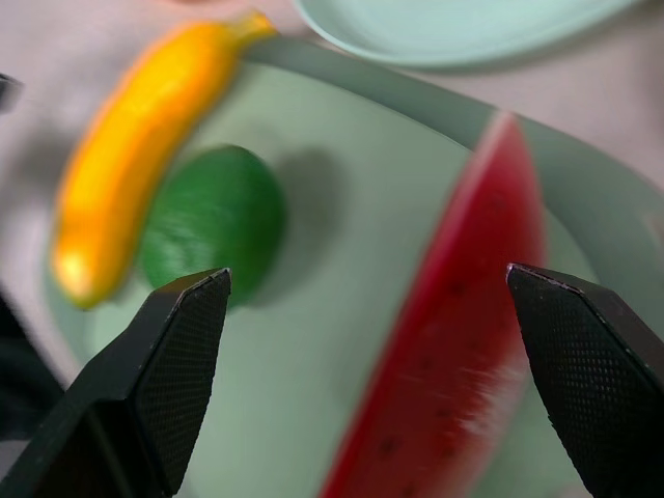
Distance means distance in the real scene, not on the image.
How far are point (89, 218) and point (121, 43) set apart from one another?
0.158m

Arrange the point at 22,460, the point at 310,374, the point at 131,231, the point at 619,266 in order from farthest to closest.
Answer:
the point at 131,231 → the point at 310,374 → the point at 619,266 → the point at 22,460

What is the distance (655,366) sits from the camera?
0.193 ft

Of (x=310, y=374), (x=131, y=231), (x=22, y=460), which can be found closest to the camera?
(x=22, y=460)

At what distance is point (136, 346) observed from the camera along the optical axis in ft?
0.208

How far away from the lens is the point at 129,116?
207 mm

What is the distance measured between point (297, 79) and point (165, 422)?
0.185 meters

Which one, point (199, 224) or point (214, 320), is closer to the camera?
point (214, 320)

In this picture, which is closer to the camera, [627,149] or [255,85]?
[627,149]

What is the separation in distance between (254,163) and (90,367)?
0.117 m

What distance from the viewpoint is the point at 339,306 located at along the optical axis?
0.557ft

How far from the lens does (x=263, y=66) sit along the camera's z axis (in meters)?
0.221

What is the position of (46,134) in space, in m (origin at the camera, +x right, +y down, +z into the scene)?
(-0.207, -0.085, 0.301)

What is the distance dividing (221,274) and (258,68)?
16.3cm

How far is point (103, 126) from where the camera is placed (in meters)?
0.211

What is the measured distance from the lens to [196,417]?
0.077 meters

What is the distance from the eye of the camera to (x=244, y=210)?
0.158 metres

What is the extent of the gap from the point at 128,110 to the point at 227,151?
0.259ft

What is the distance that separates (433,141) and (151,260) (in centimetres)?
12.5

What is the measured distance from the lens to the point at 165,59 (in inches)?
8.10

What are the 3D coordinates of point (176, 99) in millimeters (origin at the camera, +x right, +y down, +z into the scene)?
(-76, -76, 208)

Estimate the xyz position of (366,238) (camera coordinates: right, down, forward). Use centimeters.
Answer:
(1.7, -0.5, 17.3)
